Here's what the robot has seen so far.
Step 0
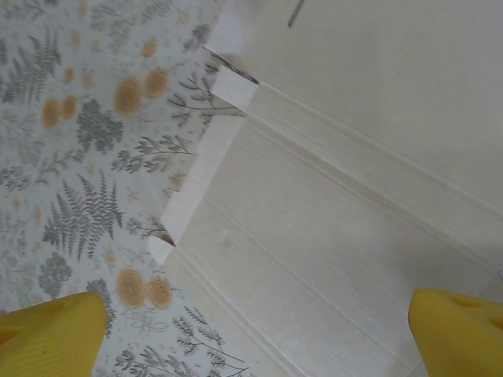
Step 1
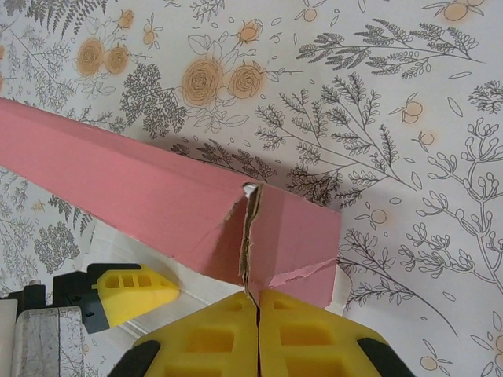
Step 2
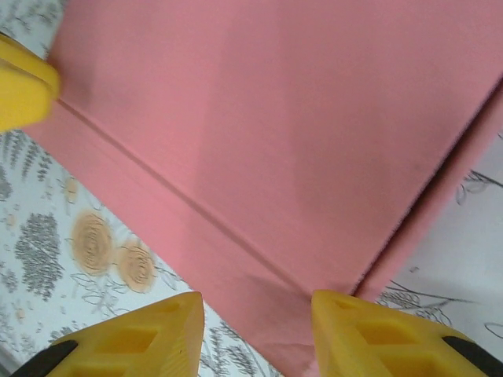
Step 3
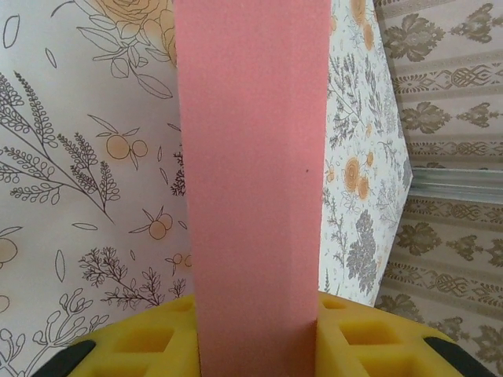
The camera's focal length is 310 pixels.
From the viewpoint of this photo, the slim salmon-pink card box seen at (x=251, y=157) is 60 mm away.
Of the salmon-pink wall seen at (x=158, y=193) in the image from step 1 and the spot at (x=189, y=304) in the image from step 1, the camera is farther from the spot at (x=189, y=304) in the image from step 1.
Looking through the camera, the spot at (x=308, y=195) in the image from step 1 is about 213 mm away.
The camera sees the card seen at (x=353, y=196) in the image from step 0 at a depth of 202 mm.
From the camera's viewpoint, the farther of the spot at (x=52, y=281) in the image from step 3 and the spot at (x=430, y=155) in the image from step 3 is the spot at (x=430, y=155) in the image from step 3.
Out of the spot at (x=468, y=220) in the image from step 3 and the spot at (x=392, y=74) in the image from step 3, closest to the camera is the spot at (x=392, y=74) in the image from step 3.
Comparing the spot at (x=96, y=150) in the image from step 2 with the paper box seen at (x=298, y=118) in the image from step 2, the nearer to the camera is the paper box seen at (x=298, y=118) in the image from step 2.
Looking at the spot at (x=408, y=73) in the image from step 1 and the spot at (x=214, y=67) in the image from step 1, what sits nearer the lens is the spot at (x=408, y=73) in the image from step 1.
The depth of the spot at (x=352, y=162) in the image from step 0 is 203 mm.
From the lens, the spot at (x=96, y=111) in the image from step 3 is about 134 mm away.
